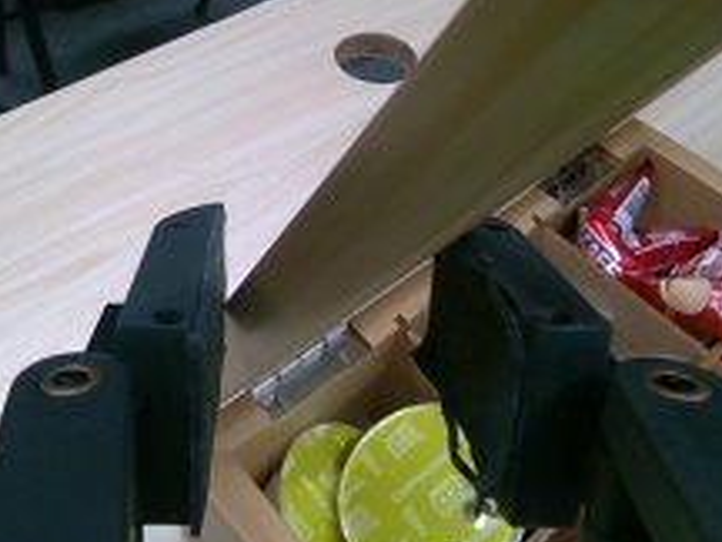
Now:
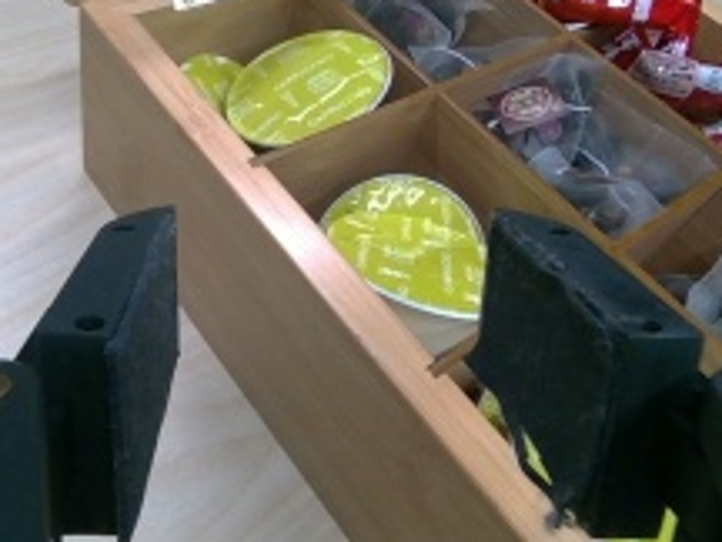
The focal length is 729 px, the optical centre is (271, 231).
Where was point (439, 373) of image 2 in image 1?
out of view
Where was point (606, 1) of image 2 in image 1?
out of view
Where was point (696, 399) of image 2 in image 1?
on the gripper
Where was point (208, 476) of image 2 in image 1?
out of view
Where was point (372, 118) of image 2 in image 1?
out of view
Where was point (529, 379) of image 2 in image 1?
on the gripper
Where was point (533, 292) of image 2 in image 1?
on the gripper
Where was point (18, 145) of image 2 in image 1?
hidden
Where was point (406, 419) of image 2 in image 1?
out of view
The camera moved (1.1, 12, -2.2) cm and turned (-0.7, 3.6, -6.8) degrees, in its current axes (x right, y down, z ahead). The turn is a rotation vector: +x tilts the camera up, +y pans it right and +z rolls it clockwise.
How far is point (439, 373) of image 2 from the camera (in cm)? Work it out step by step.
Match in image 1: out of view, so can't triangulate
Estimated depth ≈ 15.9 cm
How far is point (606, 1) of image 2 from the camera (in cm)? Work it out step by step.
Match in image 1: out of view, so can't triangulate
Estimated depth ≈ 25.1 cm
